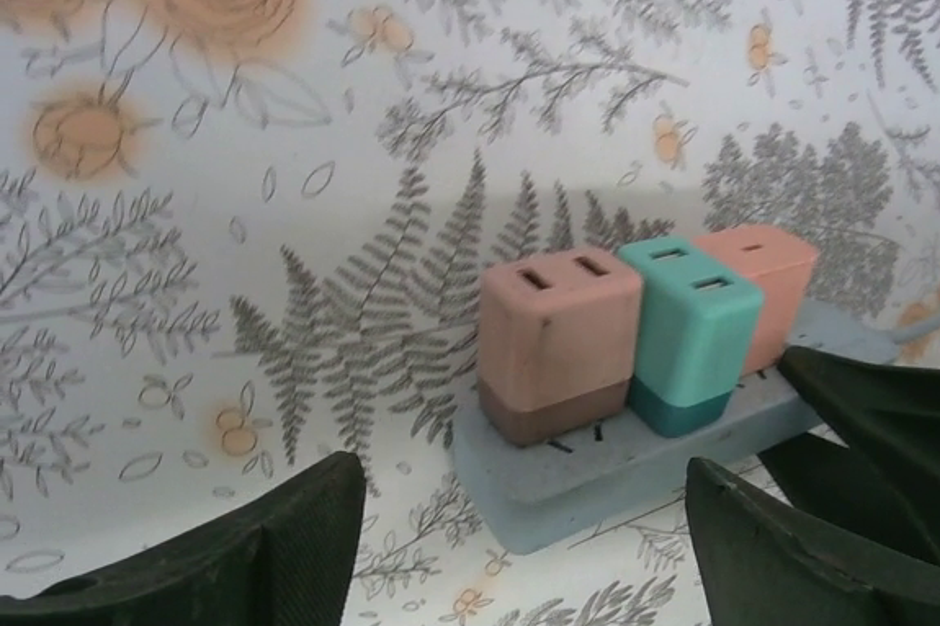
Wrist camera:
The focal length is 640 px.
Which way, and how far, should the hand shift sideways to be centered on the teal charger? Reply in plain English.
Centering the tool tip on the teal charger calls for a sideways translation of 1.8 in to the right.
Ignoring left-right and up-down, how far ahead of the fingers along the gripper's pointing direction is the teal charger? Reply in plain English.
In the pointing direction, the distance still to close between the jaws and the teal charger is 1.6 in.
